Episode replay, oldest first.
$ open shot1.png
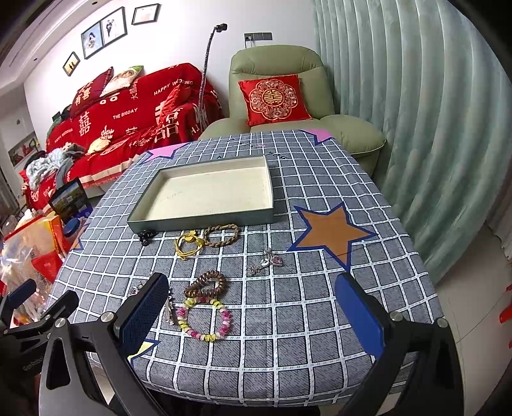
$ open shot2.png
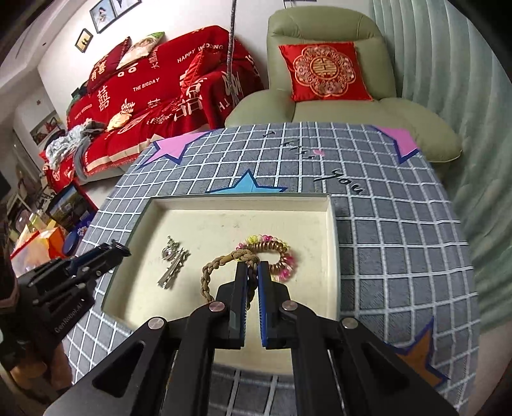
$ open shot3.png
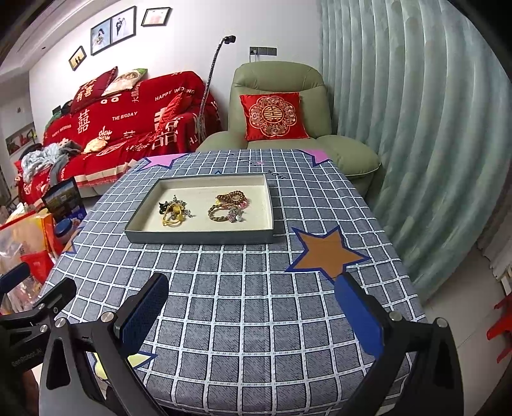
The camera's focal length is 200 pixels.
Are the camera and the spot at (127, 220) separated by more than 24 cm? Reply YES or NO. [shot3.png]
YES
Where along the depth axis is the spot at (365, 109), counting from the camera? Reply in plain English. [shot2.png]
Around 64.4 cm.
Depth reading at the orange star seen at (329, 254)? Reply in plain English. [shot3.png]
32.7 cm, roughly.
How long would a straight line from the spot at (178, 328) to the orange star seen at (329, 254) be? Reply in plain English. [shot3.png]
I get 27.5 cm.
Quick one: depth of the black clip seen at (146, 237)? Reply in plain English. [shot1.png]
About 34.0 cm from the camera.
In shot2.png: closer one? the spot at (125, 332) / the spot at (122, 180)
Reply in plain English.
It's the spot at (125, 332).
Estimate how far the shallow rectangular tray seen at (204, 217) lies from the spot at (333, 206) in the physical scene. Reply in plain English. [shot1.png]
The distance is about 24.4 cm.
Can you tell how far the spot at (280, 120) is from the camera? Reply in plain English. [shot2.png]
Somewhere near 63.6 cm.
